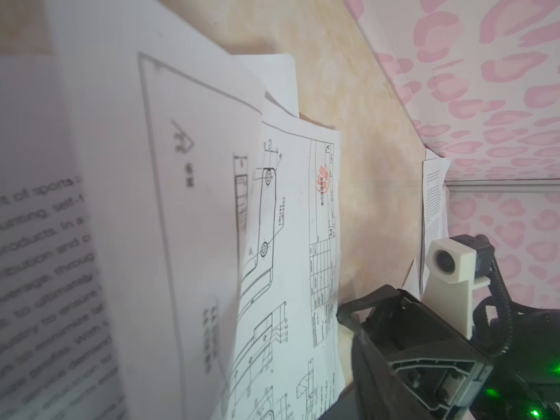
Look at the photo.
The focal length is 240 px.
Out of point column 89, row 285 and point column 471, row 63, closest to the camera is point column 89, row 285.
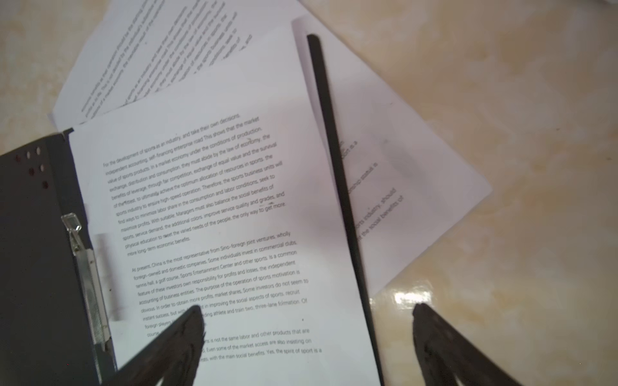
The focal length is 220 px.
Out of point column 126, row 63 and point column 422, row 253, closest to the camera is point column 422, row 253.
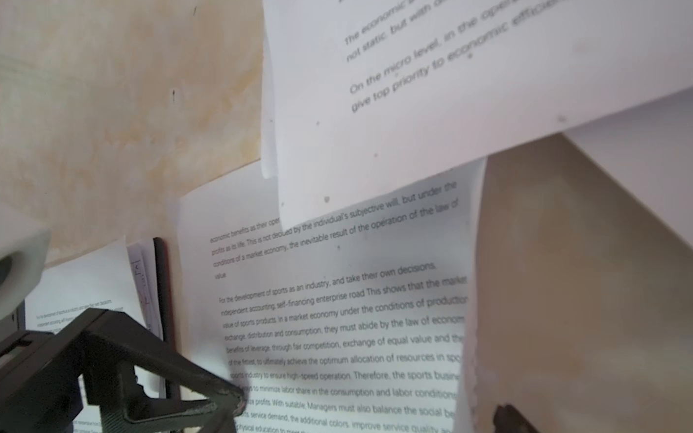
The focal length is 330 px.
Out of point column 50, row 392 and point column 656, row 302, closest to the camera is point column 656, row 302.
